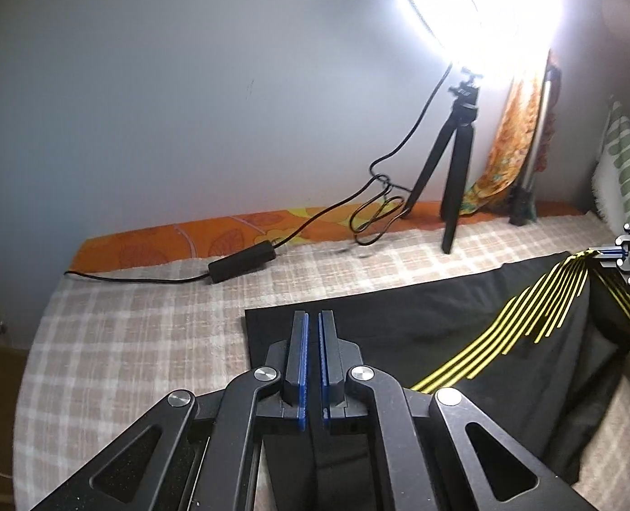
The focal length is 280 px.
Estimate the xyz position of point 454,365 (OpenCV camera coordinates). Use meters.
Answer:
(0.112, 0.090, 0.195)

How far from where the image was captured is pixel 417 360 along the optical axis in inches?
7.84

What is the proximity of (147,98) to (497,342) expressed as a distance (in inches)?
16.68

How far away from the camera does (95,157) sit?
0.795 feet

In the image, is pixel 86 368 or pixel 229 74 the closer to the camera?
pixel 86 368

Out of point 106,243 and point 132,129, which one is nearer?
point 132,129

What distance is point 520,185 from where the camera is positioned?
359 millimetres

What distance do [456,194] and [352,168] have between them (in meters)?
0.133

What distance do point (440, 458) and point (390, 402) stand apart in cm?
2.2

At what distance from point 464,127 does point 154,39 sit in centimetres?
34.6

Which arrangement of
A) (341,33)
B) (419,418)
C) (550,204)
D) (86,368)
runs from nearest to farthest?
(419,418) → (86,368) → (341,33) → (550,204)

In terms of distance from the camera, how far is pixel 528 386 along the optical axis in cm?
17.1

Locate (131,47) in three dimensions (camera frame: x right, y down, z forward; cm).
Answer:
(-18.6, -20.8, 17.8)

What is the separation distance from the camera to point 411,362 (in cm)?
19.7

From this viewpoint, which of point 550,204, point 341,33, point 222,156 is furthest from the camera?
point 550,204

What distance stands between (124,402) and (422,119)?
1.403 feet

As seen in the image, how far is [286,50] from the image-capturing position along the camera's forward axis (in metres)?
0.229

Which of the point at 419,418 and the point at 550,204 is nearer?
the point at 419,418

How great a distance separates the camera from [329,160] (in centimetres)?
32.9

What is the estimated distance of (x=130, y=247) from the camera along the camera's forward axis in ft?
0.968

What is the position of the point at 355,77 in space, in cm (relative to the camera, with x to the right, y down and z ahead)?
(4.5, -19.5, 26.2)

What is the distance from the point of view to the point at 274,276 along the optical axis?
269mm

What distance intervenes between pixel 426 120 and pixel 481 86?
0.353 feet
